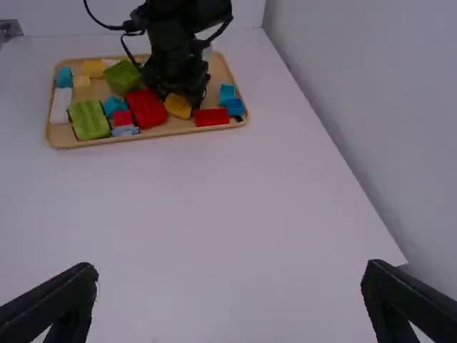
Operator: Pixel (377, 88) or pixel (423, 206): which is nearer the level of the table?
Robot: Pixel (423, 206).
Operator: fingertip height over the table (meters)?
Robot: 0.29 m.
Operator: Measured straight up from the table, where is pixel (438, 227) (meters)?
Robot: 0.06 m.
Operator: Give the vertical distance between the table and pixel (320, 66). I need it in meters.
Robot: 0.06 m.
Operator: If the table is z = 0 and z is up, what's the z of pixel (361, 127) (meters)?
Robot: 0.05 m.
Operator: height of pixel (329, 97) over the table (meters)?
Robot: 0.03 m.
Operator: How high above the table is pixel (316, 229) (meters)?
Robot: 0.00 m.
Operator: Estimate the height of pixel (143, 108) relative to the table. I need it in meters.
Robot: 0.03 m.
